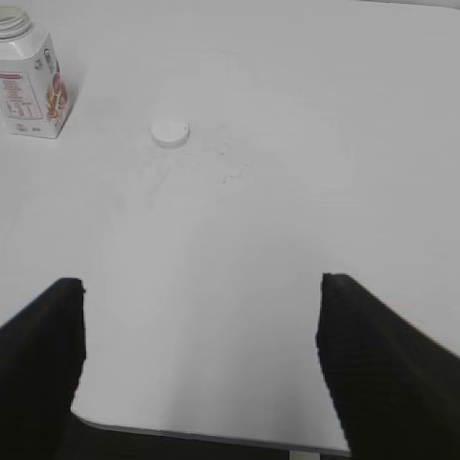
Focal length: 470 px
Question: To center the bottle on the gripper's axis, what sideways and vertical motion is required?
Answer: 15.7 cm left, 3.0 cm up

Question: Determine the left-right offset of the round white cap at (171, 134) from the fingertips.
Answer: 2.7 cm left

Question: Tell me the along-axis distance from the gripper's tips to the round white cap at (171, 134).
Answer: around 38.3 cm

Question: remaining gripper advance to the bottle?
Answer: around 33.9 cm

